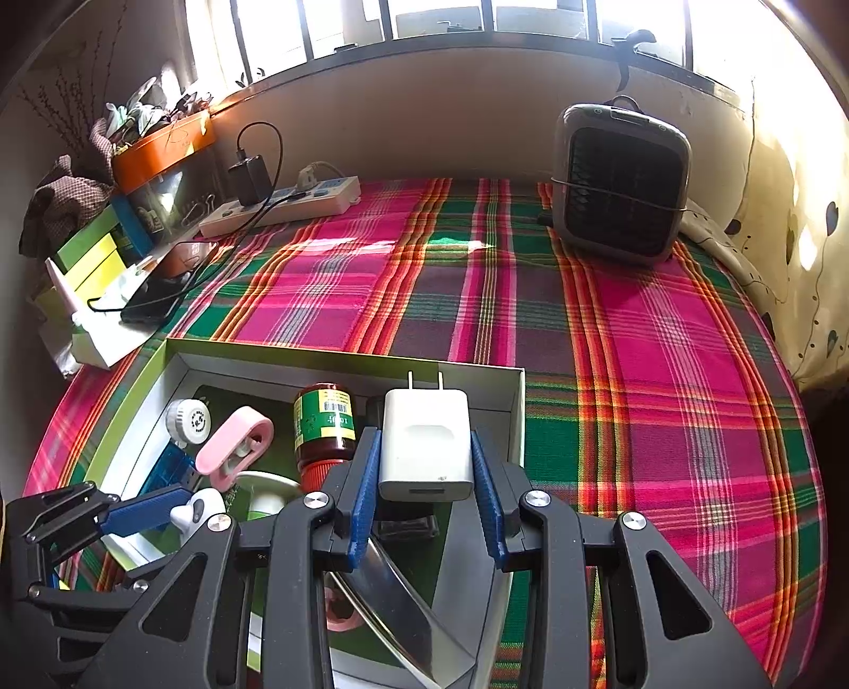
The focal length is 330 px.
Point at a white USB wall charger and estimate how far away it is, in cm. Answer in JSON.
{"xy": [427, 442], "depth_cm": 10.8}
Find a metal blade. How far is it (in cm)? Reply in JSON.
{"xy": [403, 599], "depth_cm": 9.0}
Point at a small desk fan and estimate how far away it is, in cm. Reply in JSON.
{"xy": [618, 180], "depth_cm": 18.9}
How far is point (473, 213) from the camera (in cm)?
31.6
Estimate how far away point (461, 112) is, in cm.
34.5
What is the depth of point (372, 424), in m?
0.140
